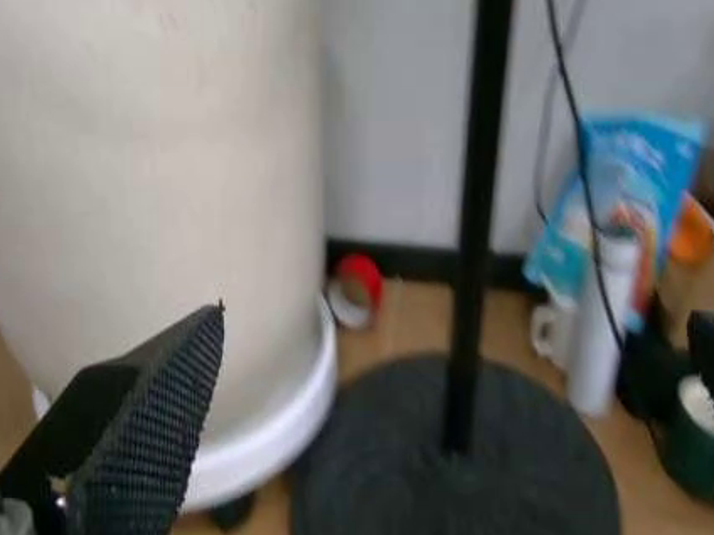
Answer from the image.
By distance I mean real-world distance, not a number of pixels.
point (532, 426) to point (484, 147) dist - 13.4 in
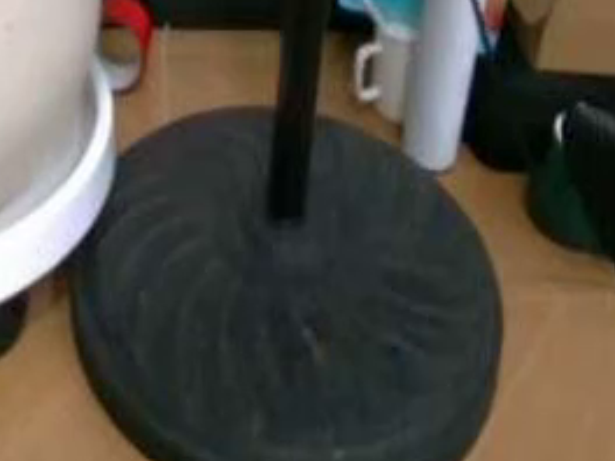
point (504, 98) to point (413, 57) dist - 4.3 in
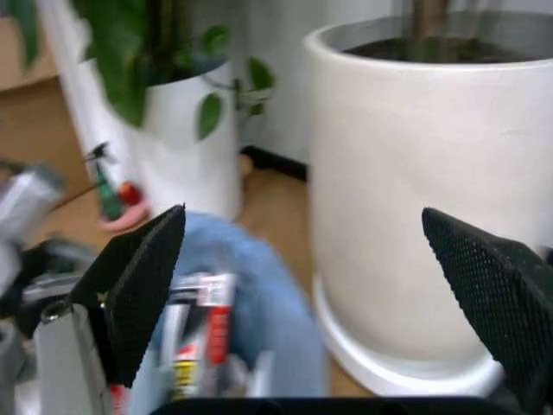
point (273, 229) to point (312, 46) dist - 24.9 in
